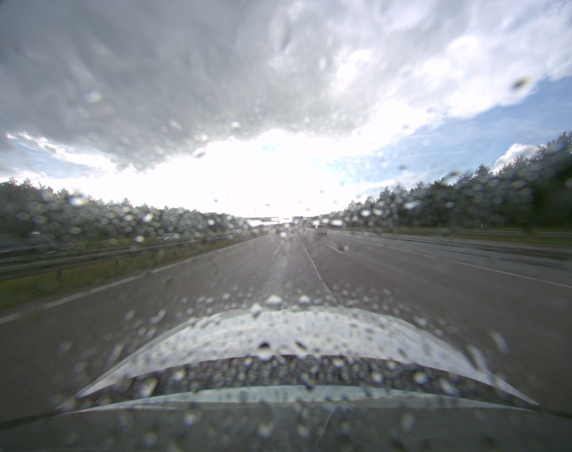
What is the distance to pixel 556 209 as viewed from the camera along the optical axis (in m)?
19.0

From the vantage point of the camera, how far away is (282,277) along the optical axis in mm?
6378

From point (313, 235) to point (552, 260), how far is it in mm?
26447

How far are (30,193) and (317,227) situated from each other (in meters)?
60.4

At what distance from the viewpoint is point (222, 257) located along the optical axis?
11.3m

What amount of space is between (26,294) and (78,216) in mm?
63207

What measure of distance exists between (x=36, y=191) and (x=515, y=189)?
83574mm

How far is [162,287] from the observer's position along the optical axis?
5.63 m

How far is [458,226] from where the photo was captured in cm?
3499

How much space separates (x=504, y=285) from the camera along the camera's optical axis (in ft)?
17.2

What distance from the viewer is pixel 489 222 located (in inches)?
1092

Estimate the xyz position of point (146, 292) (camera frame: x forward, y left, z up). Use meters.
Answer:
(5.24, 3.52, -1.64)

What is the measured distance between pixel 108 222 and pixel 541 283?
78.3 meters

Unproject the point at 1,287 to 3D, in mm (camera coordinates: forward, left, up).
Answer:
(5247, 7078, -1506)

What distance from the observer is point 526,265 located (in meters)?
7.55

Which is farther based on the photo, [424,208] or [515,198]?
[424,208]

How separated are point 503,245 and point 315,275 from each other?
1563cm

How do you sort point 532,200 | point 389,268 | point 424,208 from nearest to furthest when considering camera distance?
point 389,268 → point 532,200 → point 424,208

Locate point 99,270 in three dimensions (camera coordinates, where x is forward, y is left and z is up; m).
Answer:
(6.83, 6.07, -1.46)

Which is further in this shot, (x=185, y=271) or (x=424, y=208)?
(x=424, y=208)

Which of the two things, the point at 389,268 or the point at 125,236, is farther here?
the point at 125,236

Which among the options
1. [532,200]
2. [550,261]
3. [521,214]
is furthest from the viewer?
[521,214]

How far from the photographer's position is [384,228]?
5477 centimetres
